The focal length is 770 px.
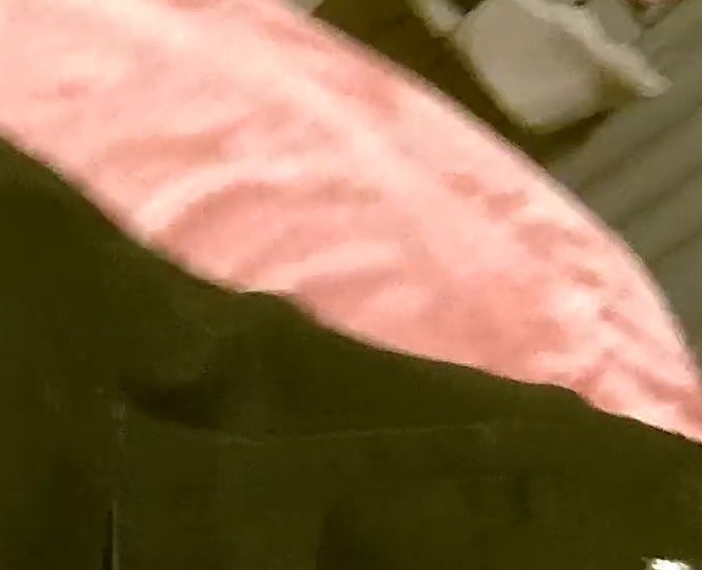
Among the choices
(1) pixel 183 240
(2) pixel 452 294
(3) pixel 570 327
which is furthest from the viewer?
(3) pixel 570 327

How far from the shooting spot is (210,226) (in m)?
0.320

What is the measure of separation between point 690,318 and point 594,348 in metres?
1.211

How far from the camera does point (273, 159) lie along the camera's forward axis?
38.5 centimetres

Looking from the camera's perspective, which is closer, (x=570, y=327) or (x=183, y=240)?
(x=183, y=240)

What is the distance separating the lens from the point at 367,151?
0.473m

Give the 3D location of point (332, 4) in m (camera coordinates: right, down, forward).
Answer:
(-0.025, -0.622, 1.630)

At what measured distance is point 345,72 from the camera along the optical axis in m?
0.541

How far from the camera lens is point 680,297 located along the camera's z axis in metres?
1.712

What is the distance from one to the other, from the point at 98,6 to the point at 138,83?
0.055m

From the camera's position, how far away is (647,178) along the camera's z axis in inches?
71.93

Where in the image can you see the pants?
(234,461)

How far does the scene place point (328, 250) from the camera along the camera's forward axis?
37.5cm

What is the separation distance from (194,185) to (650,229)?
1684 millimetres

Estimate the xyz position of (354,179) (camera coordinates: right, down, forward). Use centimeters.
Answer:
(0.3, -6.0, 43.7)

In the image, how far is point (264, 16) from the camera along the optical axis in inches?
19.01

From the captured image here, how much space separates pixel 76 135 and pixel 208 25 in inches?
6.13
